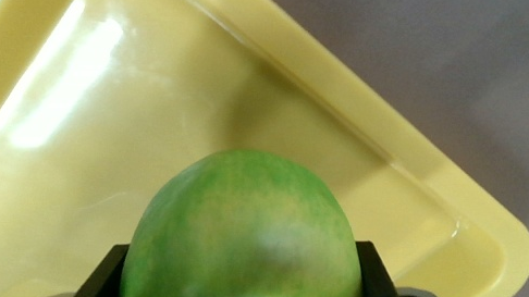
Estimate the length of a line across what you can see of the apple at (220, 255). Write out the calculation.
Real size ≈ 6.8 cm
Endpoints: (127, 255), (356, 255)
Apparent size = 356 - 127 = 229 px
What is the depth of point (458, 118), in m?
0.191
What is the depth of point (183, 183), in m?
0.132
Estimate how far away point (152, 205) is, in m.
0.135
